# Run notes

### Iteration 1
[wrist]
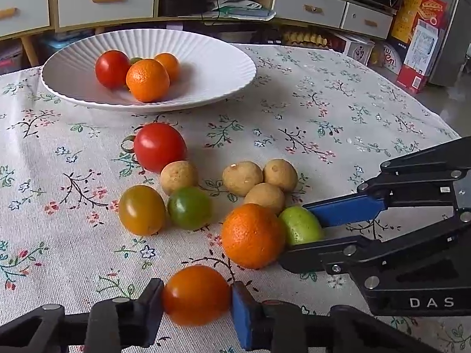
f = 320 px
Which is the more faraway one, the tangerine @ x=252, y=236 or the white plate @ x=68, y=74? The white plate.

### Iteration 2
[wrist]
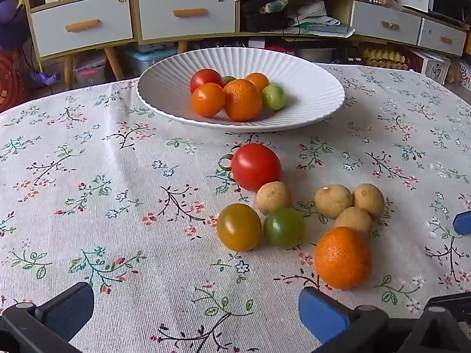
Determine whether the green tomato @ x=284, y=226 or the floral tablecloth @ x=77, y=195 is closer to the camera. The green tomato.
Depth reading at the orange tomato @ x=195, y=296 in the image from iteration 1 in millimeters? 135 mm.
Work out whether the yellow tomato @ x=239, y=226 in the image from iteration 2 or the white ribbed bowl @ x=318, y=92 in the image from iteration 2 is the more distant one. The white ribbed bowl.
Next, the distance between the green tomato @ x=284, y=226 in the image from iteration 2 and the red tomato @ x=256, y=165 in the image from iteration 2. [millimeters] 52 mm.
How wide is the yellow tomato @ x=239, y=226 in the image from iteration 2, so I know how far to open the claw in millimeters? 27 mm.
